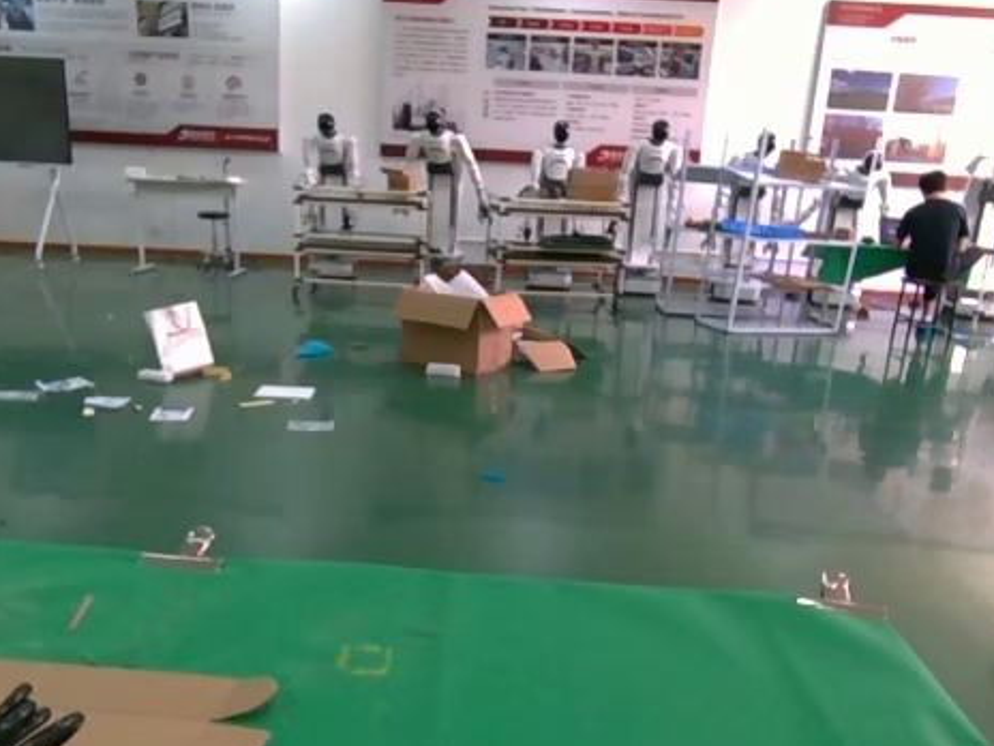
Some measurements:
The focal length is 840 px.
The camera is 0.350 m above the table.
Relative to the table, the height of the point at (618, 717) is 0.000 m.
